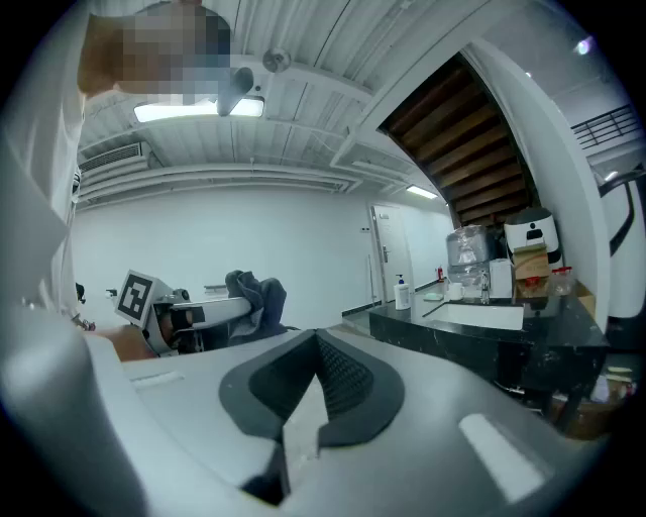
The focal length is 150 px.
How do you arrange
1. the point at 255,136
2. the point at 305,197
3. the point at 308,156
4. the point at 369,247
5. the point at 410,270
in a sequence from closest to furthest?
the point at 255,136
the point at 308,156
the point at 305,197
the point at 369,247
the point at 410,270

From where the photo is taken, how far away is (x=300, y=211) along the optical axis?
2419 mm

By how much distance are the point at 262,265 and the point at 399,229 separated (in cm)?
294.6

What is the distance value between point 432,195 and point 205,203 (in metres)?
4.63

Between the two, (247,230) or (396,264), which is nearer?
(247,230)

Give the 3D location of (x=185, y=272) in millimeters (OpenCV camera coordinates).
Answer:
(-1820, 225, 1658)

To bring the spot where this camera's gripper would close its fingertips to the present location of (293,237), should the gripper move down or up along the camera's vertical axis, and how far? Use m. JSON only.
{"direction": "up", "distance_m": 0.324}

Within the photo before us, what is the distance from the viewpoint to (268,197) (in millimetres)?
2252

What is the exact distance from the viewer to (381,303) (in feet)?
9.02

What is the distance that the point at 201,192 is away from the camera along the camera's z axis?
1855mm

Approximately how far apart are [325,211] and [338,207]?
0.969 feet

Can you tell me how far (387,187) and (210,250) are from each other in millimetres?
3342

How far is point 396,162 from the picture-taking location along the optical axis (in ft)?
7.67

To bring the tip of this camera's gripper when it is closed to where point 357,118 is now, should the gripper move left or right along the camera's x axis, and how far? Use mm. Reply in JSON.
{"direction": "right", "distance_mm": 410}

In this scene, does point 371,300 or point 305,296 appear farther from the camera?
point 371,300

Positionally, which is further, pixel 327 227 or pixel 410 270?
pixel 410 270

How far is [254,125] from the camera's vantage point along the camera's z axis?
141.3cm

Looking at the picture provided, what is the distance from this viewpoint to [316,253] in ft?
7.91

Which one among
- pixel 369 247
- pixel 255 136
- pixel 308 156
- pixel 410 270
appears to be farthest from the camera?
pixel 410 270

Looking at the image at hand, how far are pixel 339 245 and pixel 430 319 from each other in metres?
2.09

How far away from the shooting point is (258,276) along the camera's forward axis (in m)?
2.04

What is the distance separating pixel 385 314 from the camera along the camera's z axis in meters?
0.74

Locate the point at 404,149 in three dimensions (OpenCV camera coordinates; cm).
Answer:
(107.2, -135.2, 158.5)

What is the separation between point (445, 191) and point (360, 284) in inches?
81.61

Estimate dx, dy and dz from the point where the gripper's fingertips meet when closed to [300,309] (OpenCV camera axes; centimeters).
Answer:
(-29.2, 74.8, 207.4)

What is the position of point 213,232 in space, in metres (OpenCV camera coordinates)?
(-1.497, -0.318, 1.876)

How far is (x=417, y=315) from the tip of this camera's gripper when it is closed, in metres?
0.75
